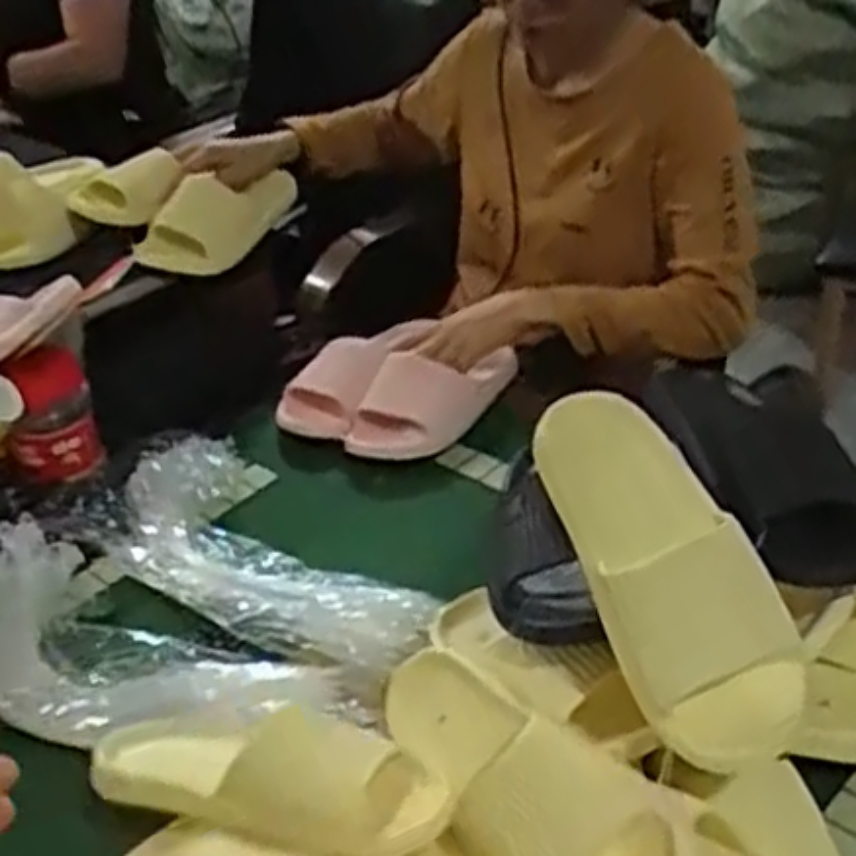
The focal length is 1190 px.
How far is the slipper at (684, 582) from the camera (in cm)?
72.5
